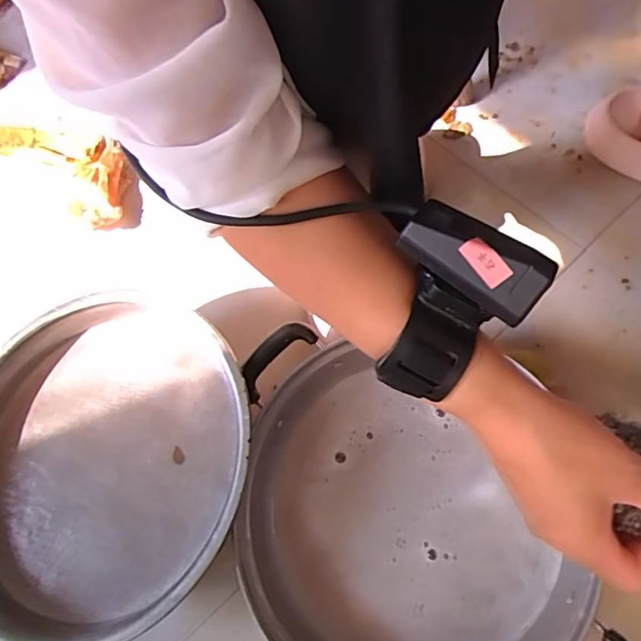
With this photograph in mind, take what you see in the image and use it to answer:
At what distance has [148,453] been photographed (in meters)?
0.484

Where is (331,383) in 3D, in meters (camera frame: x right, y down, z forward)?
(0.011, 0.057, 0.492)

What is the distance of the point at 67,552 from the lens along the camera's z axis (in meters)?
0.477

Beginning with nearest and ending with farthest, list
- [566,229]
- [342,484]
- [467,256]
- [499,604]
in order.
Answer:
[467,256], [499,604], [342,484], [566,229]

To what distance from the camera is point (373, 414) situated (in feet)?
1.594

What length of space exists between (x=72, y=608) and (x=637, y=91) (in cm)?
70.9

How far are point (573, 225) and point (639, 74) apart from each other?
0.704 feet

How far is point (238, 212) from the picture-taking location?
251 millimetres

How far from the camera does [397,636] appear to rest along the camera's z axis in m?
0.426

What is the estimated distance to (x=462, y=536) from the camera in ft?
1.443

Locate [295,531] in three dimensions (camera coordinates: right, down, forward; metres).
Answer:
(-0.021, 0.180, 0.472)

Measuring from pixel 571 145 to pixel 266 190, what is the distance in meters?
0.462

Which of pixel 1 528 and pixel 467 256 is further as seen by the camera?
pixel 1 528

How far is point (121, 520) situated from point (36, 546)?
81 mm

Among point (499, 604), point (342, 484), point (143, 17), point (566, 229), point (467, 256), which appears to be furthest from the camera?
point (566, 229)

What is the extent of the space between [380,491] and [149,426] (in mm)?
215

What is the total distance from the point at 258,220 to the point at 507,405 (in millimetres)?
147

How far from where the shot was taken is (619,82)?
0.576 meters

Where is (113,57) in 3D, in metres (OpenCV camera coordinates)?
(-0.077, -0.099, 0.194)

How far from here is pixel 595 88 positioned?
22.68 inches

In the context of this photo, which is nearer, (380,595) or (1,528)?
(380,595)

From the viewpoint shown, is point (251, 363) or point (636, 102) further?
point (636, 102)

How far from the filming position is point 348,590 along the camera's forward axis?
44.5 cm
